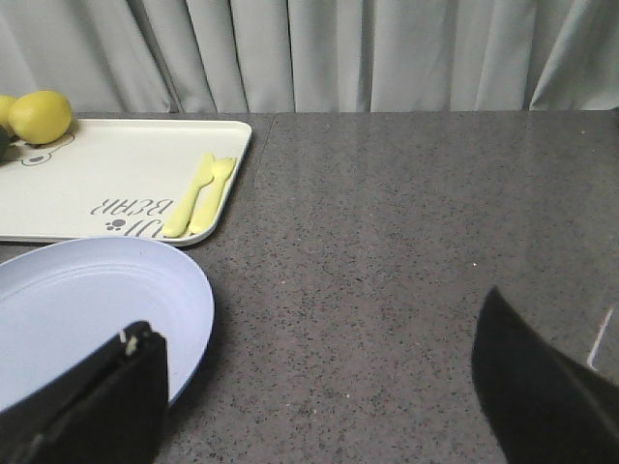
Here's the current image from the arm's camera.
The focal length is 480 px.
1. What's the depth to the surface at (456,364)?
About 0.350m.
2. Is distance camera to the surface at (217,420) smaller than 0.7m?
Yes.
